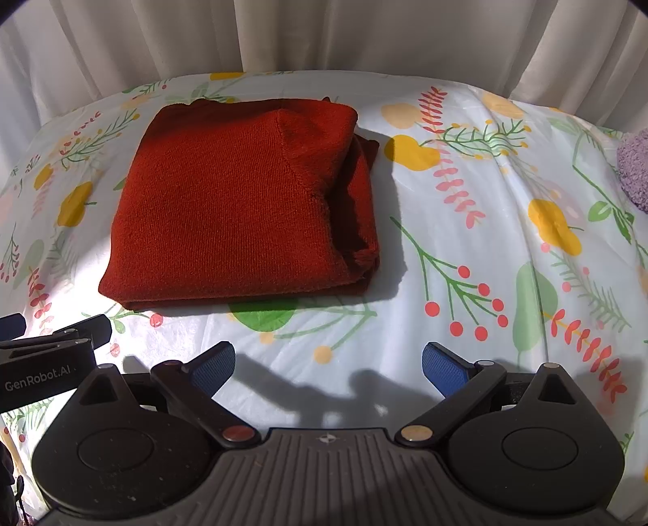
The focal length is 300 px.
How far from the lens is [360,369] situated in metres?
0.22

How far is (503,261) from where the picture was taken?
0.26 meters

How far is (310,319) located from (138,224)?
166mm

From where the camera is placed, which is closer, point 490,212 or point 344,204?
point 344,204

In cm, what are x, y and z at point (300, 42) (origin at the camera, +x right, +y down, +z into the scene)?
(-4.9, -39.6, 40.1)

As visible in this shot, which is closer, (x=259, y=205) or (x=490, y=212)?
(x=259, y=205)

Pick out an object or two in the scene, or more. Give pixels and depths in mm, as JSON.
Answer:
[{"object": "sweater", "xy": [239, 202], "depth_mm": 225}, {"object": "pale curtain", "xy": [324, 36], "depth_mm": 390}]

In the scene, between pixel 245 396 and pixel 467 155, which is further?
pixel 467 155

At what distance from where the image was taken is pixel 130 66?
0.39m

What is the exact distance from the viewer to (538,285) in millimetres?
240

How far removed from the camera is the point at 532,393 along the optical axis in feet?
0.21

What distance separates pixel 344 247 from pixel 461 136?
24.8cm

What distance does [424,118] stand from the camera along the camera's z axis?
1.139ft

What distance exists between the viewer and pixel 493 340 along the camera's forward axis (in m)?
0.22

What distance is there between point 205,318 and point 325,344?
10.3cm

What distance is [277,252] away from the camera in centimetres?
21.1

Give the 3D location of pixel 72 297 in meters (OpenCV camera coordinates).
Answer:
(-0.289, 0.025, 0.247)

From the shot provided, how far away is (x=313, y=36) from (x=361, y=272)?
1.431 feet
